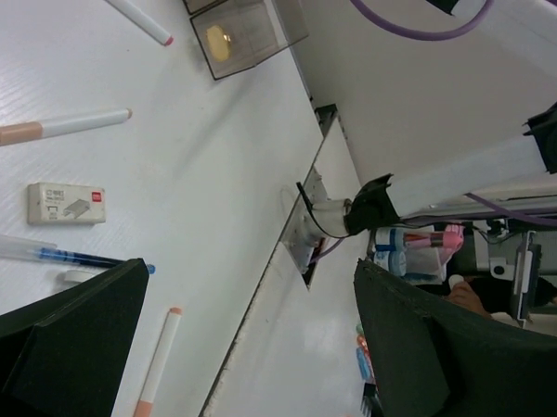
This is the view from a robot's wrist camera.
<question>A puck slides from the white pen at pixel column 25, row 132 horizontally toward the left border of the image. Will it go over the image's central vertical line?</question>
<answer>no</answer>
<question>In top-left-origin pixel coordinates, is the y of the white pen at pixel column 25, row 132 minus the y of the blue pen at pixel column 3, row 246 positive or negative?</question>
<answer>negative</answer>
